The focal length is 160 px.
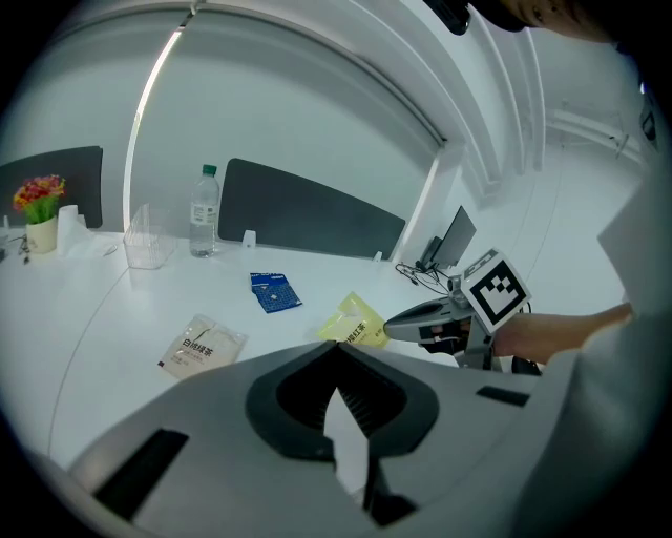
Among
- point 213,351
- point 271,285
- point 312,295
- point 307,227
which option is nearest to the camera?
point 213,351

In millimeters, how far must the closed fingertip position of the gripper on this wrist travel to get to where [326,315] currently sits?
220

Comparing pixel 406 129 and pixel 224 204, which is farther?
pixel 406 129

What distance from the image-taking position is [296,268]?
45.6 centimetres

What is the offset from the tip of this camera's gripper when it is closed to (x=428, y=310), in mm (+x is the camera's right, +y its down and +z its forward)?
(140, 17, 116)

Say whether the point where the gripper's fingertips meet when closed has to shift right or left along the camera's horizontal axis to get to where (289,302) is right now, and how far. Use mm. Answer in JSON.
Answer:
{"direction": "left", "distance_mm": 102}

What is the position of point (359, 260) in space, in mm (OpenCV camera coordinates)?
(109, -27, 718)

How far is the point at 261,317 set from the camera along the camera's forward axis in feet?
0.840

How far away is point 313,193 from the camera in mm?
484

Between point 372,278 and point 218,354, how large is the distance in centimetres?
51.0

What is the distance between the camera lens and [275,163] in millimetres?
606

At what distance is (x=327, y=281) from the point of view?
452 mm

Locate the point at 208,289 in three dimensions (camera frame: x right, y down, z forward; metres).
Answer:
(-0.246, 0.046, 0.258)

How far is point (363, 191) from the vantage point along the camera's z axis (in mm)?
874

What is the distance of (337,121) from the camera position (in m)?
0.615

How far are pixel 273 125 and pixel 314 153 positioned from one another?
0.737 ft

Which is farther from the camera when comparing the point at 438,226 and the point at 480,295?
the point at 438,226

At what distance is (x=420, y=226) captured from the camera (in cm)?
115.5

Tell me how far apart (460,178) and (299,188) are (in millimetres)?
1280

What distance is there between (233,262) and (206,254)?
7.4cm

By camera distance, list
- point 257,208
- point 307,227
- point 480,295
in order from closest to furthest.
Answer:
1. point 480,295
2. point 257,208
3. point 307,227

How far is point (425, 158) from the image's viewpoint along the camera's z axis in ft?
3.185

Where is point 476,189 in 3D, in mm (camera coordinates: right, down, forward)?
(1427, -777, 1208)

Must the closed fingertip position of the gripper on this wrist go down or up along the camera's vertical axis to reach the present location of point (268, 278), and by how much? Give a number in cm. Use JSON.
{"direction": "up", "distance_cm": 2.4}

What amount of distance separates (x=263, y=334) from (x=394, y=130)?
1.167m

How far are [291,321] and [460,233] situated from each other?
1129 millimetres
